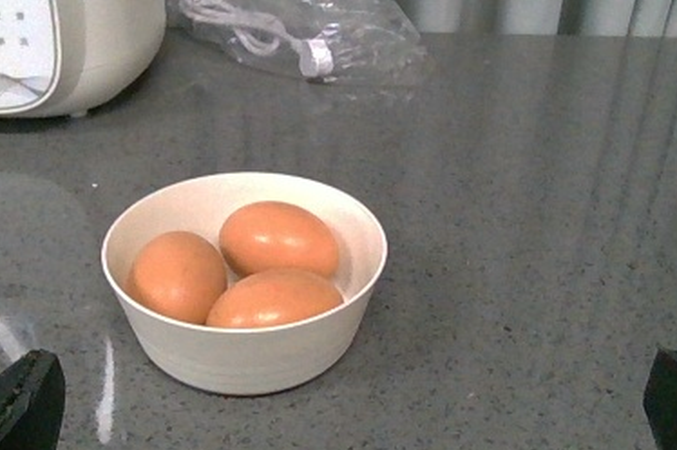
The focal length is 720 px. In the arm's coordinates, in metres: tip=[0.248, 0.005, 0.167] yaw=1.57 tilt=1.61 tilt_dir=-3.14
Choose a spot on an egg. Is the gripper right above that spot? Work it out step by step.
Egg: pixel (283, 295)
Going straight down, the gripper lands: below the picture
Offset right in the picture ≈ -0.009 m
Offset up in the picture ≈ 0.152 m
Picture right, in the arm's axes = (cos(yaw), sin(yaw)) = (cos(1.57), sin(1.57)) = (0.001, 1.000)
Picture up, in the arm's axes = (-sin(yaw), cos(yaw)) = (-1.000, 0.001)
Move = offset right · picture right + offset up · picture up = -0.009 · (0.001, 1.000) + 0.152 · (-1.000, 0.001) = (-0.152, -0.009) m
Target = tip + move = (0.248, 0.005) + (-0.152, -0.009) = (0.096, -0.004) m
Length of the move = √((-0.152)² + (-0.009)²) = 0.152 m
Lined up (within 0.02 m)? 0.152 ≥ 0.02, so no
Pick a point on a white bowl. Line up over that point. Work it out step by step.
White bowl: pixel (270, 358)
Going straight down, the gripper lands: below the picture
Offset right in the picture ≈ -0.014 m
Offset up in the picture ≈ 0.134 m
Picture right, in the arm's axes = (cos(yaw), sin(yaw)) = (cos(1.57), sin(1.57)) = (0.001, 1.000)
Picture up, in the arm's axes = (-sin(yaw), cos(yaw)) = (-1.000, 0.001)
Move = offset right · picture right + offset up · picture up = -0.014 · (0.001, 1.000) + 0.134 · (-1.000, 0.001) = (-0.134, -0.014) m
Target = tip + move = (0.248, 0.005) + (-0.134, -0.014) = (0.114, -0.009) m
Length of the move = √((-0.134)² + (-0.014)²) = 0.135 m
Lined up before moving (within 0.02 m)? 0.135 ≥ 0.02, so no
